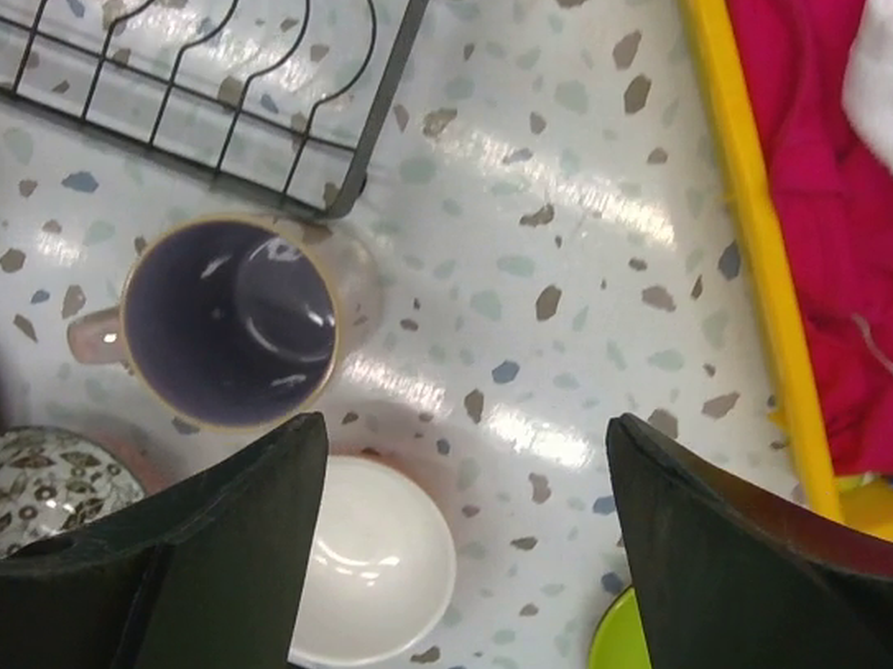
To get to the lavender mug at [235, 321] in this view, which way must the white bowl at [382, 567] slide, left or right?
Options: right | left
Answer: left
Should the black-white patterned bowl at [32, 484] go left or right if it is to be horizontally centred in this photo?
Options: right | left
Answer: right
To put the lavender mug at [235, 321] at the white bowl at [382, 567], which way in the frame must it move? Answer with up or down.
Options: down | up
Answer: down
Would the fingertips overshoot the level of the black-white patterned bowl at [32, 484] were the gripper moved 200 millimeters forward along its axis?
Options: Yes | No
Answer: Yes
